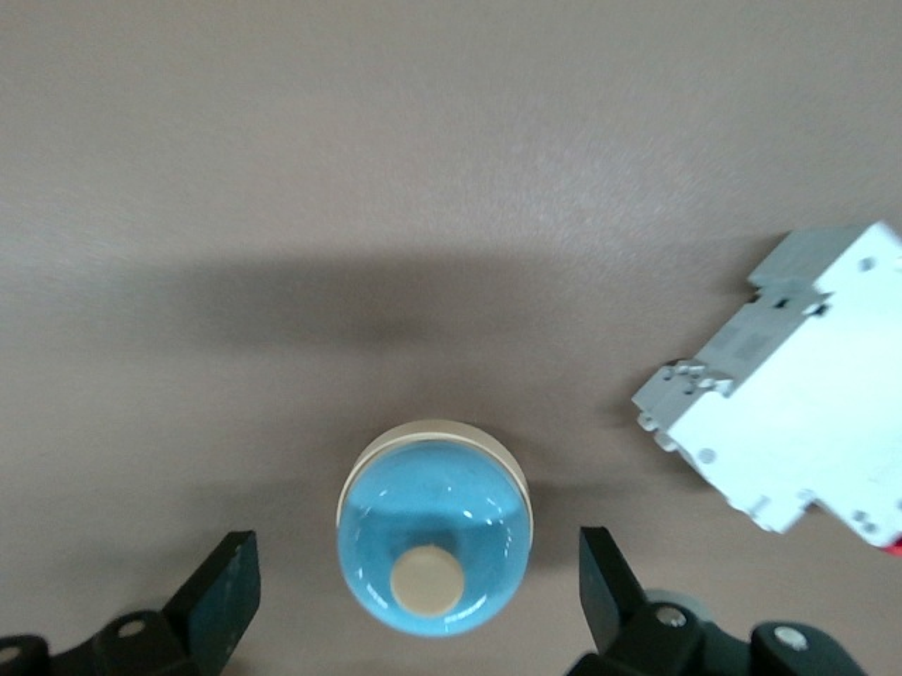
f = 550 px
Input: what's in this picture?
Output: A robot gripper's two black fingers are open around a round, glossy blue object with a cream rim and center, with a white and grey breaker-like module lying to the right on a plain surface.
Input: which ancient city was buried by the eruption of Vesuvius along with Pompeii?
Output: Herculaneum was buried by the same eruption in AD 79.
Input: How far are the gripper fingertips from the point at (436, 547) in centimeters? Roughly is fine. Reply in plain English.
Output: Distance is 2 cm.
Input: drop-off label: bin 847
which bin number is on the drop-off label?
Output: The drop-off label says bin 847.
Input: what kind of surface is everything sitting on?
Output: A plain, smooth grey-beige surface.
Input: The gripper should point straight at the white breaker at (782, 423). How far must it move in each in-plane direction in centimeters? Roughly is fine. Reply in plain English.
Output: The move is 10 cm right and 4 cm up.
